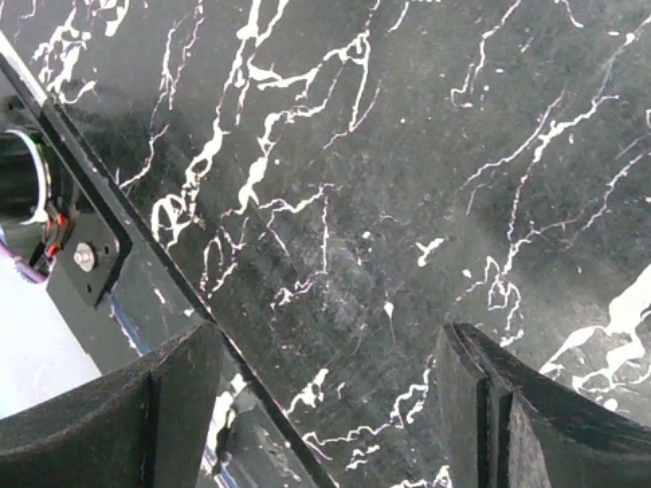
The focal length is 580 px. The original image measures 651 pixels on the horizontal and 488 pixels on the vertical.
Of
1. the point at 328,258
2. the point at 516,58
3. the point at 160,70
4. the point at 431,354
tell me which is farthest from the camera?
the point at 160,70

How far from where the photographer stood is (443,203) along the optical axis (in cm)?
23.5

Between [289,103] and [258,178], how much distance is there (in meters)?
0.04

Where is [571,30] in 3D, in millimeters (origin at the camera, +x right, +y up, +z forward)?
(84, 73, 195)

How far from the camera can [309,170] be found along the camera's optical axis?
27.6 cm

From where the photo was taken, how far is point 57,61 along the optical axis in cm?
39.4

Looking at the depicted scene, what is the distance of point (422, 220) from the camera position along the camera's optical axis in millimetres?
242

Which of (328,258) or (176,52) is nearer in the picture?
(328,258)

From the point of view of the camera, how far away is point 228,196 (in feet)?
1.03

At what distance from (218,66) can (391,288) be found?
0.14 meters

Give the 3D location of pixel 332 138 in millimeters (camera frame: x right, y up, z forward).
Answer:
(3, 47, 265)

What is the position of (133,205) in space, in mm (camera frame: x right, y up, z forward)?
(-119, 23, 370)

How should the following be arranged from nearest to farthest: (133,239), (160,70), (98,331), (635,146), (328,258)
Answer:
(635,146)
(328,258)
(160,70)
(133,239)
(98,331)

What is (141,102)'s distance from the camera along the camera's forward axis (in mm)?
345

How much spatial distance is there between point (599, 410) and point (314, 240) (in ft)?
0.67

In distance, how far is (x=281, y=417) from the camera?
12.71 inches

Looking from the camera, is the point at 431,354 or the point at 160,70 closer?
the point at 431,354

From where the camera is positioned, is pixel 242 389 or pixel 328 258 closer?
pixel 328 258

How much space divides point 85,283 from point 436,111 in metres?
0.29

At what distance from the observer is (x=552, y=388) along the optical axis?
9.4 centimetres

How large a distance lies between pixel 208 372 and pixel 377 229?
0.13 metres

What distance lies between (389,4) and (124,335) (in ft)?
0.92

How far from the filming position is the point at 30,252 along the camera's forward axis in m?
0.47
